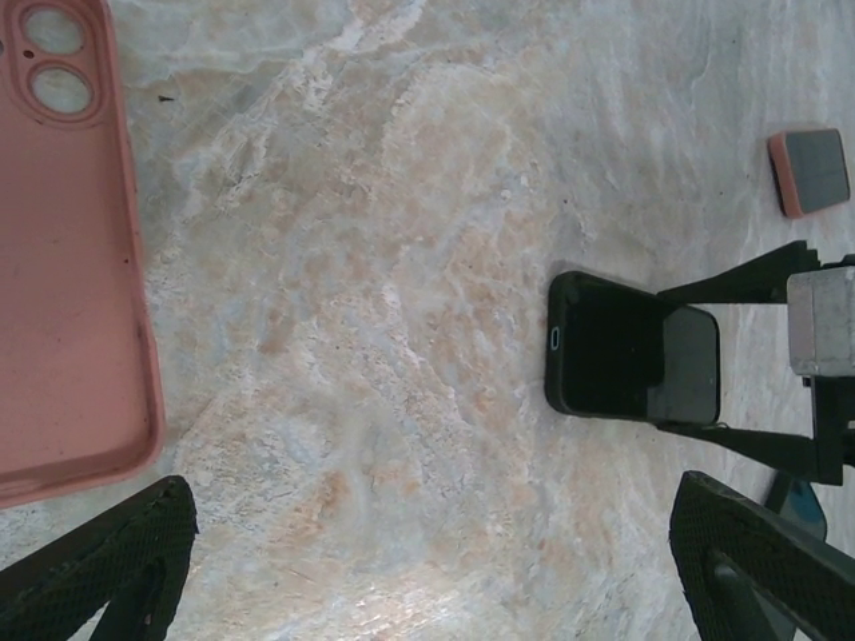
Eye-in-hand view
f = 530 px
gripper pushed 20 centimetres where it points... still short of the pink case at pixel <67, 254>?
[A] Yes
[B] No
B
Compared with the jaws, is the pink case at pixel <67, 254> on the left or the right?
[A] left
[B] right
A
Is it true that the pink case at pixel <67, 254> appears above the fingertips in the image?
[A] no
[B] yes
B
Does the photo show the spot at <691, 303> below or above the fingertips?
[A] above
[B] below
A
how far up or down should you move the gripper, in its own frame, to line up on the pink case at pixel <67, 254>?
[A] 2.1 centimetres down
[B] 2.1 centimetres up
B
